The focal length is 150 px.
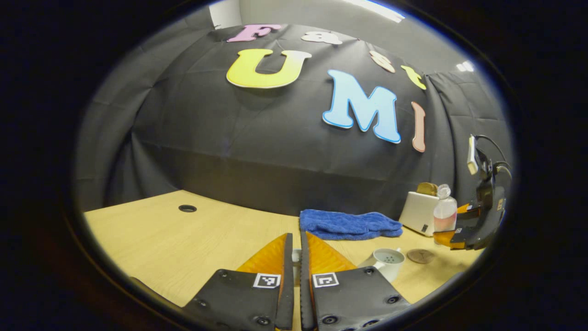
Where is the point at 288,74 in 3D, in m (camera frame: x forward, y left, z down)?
(0.471, 0.020, -0.425)

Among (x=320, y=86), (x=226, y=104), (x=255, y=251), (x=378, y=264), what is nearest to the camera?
(x=378, y=264)

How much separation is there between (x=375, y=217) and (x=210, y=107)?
0.816 metres

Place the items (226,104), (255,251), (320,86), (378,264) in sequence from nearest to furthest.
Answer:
(378,264), (255,251), (226,104), (320,86)

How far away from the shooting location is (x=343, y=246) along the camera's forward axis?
1.028 feet

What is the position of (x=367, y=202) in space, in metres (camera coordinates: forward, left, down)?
(0.545, -0.310, 0.161)

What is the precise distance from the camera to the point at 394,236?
0.360m

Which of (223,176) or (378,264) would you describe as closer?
(378,264)

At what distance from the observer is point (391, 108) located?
1.714ft

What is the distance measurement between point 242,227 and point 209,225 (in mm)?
88

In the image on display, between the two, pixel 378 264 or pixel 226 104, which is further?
pixel 226 104

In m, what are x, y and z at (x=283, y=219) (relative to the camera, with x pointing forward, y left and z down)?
(0.464, 0.035, 0.194)

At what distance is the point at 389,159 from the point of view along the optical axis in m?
0.535

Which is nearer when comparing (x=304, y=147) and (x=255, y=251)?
(x=255, y=251)

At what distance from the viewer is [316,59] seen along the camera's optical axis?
1.666ft

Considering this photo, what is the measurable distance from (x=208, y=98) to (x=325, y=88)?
472mm

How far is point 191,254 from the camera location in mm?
162

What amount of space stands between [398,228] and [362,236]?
154mm

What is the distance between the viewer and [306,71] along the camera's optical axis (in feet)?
1.638

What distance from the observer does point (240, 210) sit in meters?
0.464

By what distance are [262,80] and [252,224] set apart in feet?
1.850

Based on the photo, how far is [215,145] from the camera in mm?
469

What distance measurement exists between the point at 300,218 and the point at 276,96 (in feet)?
1.655
